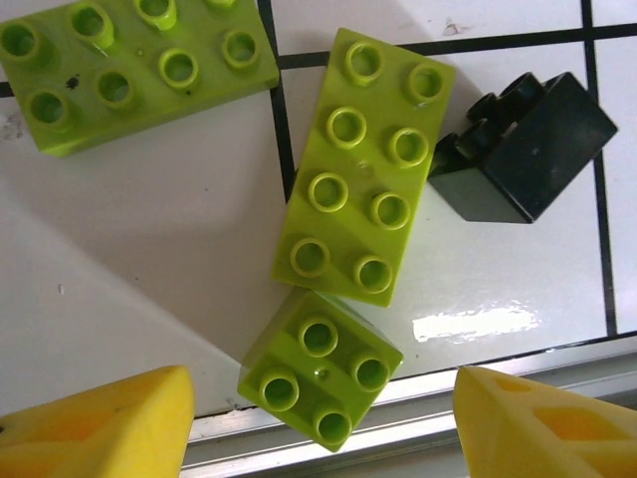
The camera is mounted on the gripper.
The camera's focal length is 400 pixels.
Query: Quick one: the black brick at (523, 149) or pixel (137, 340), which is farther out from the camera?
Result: pixel (137, 340)
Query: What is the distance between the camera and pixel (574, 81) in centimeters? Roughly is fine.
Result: 9
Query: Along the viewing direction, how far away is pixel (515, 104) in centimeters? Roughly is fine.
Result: 10
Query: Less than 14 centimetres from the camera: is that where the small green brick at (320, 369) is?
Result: Yes.
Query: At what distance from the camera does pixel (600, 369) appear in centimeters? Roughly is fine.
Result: 13
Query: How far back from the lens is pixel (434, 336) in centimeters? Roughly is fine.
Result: 12
